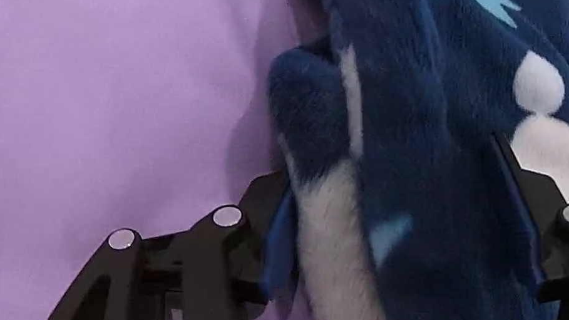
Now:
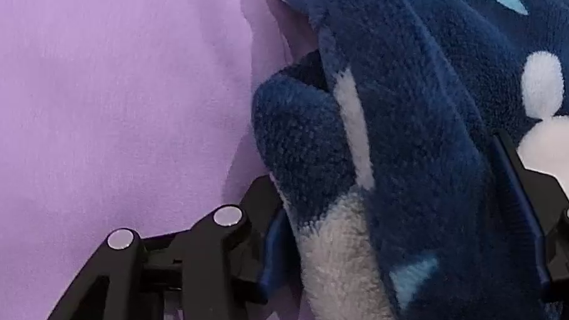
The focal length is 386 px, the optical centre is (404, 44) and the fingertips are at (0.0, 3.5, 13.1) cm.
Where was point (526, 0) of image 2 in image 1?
[516, 19]
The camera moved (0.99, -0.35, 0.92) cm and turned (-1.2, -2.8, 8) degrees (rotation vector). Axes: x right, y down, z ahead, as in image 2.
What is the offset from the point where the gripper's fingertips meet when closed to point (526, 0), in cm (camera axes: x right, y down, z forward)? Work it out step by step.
Same point in image 1: (516, 19)
Lens distortion: small
Corrected for the turn = (516, 19) rotated by (1.2, 2.8, -8) degrees = (532, -7)
Disparity in y = -7 - 0 = -7 px, too small to triangulate
Estimated depth ≈ 16.6 cm
Right of the camera ≈ 5.5 cm
Down from the camera ≈ -2.0 cm
Offset = (right, down, depth) - fingertips = (5.5, -2.0, 16.6) - (0.0, 3.5, 13.1) = (5.5, -5.5, 3.5) cm
Between the fingers? no
